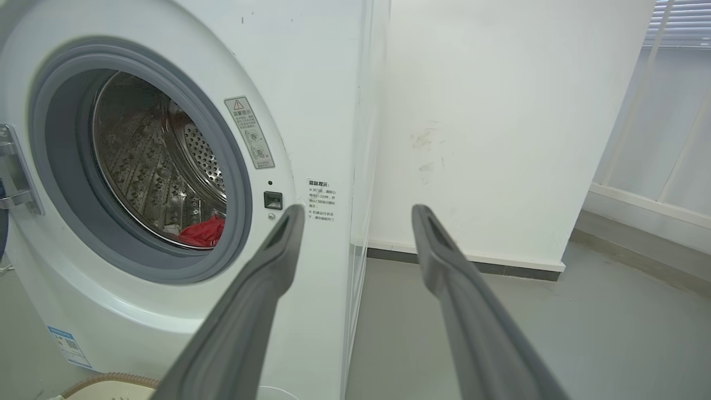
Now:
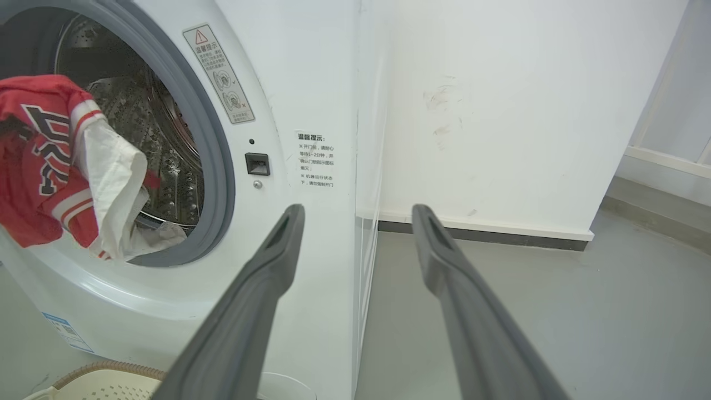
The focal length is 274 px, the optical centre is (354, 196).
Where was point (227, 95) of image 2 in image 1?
[254, 147]
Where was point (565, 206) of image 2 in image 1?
[537, 239]
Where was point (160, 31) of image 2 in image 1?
[206, 97]
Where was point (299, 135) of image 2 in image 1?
[309, 182]
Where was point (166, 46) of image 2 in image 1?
[209, 108]
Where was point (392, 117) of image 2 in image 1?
[382, 154]
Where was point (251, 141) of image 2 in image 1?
[269, 182]
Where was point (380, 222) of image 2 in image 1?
[368, 249]
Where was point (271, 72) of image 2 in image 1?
[292, 136]
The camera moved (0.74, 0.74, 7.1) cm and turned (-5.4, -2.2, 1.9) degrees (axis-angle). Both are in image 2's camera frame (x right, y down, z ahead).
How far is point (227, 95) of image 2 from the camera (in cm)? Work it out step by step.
Same point in image 1: (254, 147)
Lens distortion: small
With the camera's turn undone = (254, 147) rotated by (5.4, 2.2, -1.9) degrees = (262, 124)
Parallax in x = 262 - 227 = 35 px
Pixels from centre = 262 - 354 = -92 px
Depth = (focal length · move right - pixels from centre · move ahead) / parallax = (274 · 0.74 - (-92) · 7.1) / 35 = (202.76 - (-653.2)) / 35 = 855.96 / 35 = 24.5 cm
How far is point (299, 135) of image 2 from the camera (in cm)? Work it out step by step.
Same point in image 1: (309, 182)
Lens distortion: small
With the camera's turn undone = (309, 182) rotated by (5.4, 2.2, -1.9) degrees = (319, 157)
Parallax in y = 157 - 135 = 22 px
Pixels from centre = 157 - 196 = -39 px
Depth = (focal length · move down - pixels from centre · move ahead) / parallax = (274 · 0.74 - (-39) · 7.1) / 22 = (202.76 - (-276.9)) / 22 = 479.66 / 22 = 21.8 cm
